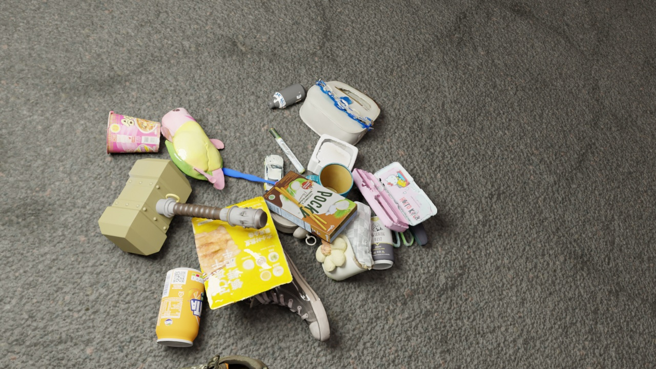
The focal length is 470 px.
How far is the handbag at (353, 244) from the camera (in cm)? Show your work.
Opposite edges: (354, 202), (354, 275)
Real span across the view ≈ 16.4 cm
Apparent span = 275 - 202 = 73 px
Distance from the camera = focal length × real span / apparent span = 470 × 16.4 / 73 = 105.6 cm
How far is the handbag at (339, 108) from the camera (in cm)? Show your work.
Opposite edges: (306, 93), (373, 126)
Real span across the view ≈ 19.9 cm
Apparent span = √((373 - 306)² + (126 - 93)²) = 75 px
Distance from the camera = focal length × real span / apparent span = 470 × 19.9 / 75 = 124.7 cm
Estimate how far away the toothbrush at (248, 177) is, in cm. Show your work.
Opposite edges: (222, 169), (275, 184)
Real span across the view ≈ 13.0 cm
Apparent span = √((275 - 222)² + (184 - 169)²) = 55 px
Distance from the camera = focal length × real span / apparent span = 470 × 13.0 / 55 = 111.1 cm
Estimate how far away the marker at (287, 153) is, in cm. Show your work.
Opposite edges: (270, 128), (303, 173)
Real span across the view ≈ 14.2 cm
Apparent span = √((303 - 270)² + (173 - 128)²) = 56 px
Distance from the camera = focal length × real span / apparent span = 470 × 14.2 / 56 = 119.2 cm
